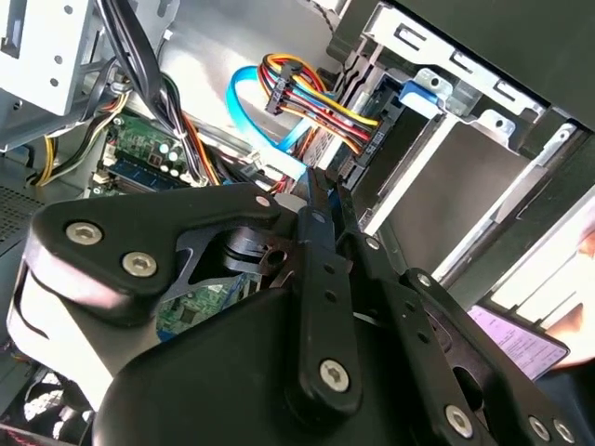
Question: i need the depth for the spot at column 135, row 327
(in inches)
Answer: 3 inches

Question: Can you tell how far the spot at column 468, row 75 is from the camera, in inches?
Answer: 6 inches

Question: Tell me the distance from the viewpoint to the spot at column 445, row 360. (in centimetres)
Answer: 8 centimetres

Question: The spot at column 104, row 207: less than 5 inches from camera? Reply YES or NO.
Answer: YES

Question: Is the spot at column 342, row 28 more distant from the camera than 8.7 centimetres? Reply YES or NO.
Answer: YES

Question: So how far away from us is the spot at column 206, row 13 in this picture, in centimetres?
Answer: 28 centimetres

